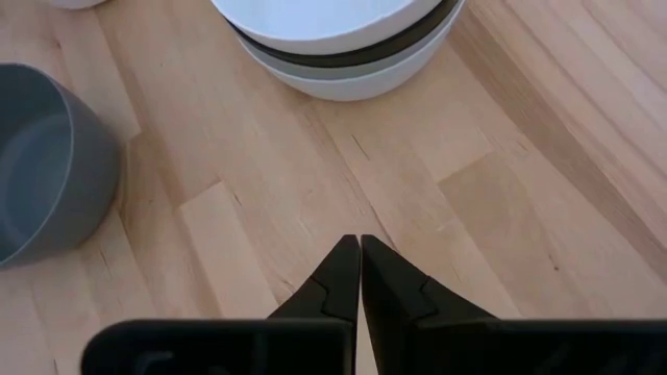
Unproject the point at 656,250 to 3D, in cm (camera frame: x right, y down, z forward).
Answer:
(19.4, 3.7, 20.1)

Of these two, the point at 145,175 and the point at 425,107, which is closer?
the point at 425,107

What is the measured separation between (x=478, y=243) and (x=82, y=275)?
304 mm

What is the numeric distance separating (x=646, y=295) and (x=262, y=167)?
259mm

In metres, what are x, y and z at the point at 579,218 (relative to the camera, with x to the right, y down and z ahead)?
(0.157, 0.018, 0.211)

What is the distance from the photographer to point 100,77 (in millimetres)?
309

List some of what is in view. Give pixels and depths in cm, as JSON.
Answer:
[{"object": "grey bowl", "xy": [47, 168], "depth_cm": 29.8}]

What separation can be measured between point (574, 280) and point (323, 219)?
0.16 metres

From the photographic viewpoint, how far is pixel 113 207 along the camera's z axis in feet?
0.91

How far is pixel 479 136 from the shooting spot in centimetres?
23.3

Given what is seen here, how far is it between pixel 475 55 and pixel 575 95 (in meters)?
0.07

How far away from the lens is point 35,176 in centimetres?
29.8

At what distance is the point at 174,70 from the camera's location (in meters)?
0.29

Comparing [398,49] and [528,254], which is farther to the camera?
[528,254]

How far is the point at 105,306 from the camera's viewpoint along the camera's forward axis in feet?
0.86

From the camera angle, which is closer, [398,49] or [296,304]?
[296,304]

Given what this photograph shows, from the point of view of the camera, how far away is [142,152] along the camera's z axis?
283 millimetres

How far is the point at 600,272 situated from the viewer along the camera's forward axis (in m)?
0.20
